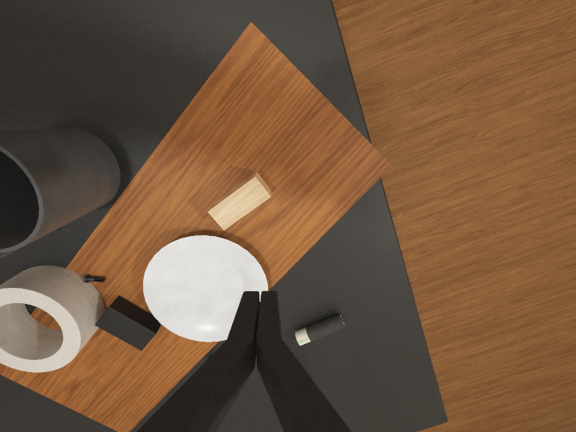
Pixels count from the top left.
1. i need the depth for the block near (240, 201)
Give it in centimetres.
Maybe 29.8 cm.
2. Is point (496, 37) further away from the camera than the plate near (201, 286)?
Yes.
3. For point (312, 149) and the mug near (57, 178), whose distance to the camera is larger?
Point (312, 149) is the more distant one.
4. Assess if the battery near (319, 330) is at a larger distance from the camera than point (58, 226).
Yes.
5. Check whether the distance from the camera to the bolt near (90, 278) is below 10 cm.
No.
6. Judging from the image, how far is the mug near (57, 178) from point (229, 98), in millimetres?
Around 165 mm, point to point.
